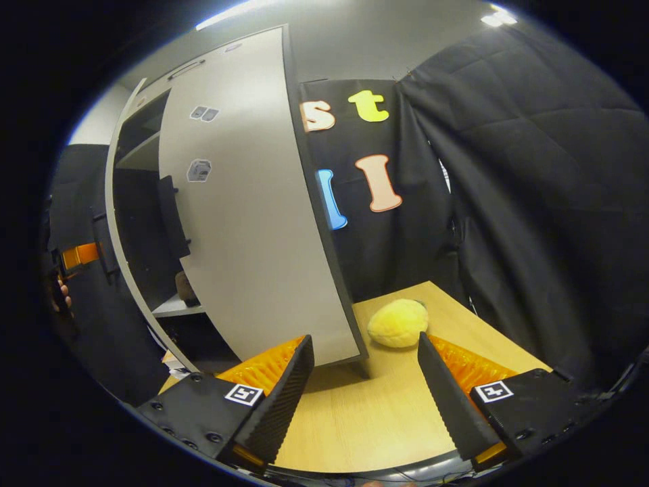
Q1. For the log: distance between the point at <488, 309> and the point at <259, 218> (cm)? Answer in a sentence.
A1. The estimated distance from the point at <259, 218> to the point at <488, 309> is 93.2 centimetres.

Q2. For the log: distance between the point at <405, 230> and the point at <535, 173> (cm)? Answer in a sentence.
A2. The estimated distance from the point at <535, 173> to the point at <405, 230> is 62.0 centimetres.

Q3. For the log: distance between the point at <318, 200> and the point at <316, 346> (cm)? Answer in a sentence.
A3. The estimated distance from the point at <316, 346> to the point at <318, 200> is 30.4 centimetres.

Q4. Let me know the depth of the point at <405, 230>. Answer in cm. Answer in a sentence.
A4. The estimated depth of the point at <405, 230> from the camera is 91.0 centimetres.

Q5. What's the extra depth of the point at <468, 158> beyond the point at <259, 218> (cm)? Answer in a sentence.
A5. Behind the point at <259, 218>, at a greater camera distance, sits the point at <468, 158>, by 31.6 centimetres.

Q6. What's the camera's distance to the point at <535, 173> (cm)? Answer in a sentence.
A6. Looking through the camera, the point at <535, 173> is about 37.3 centimetres away.

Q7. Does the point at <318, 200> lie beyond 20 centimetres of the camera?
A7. yes

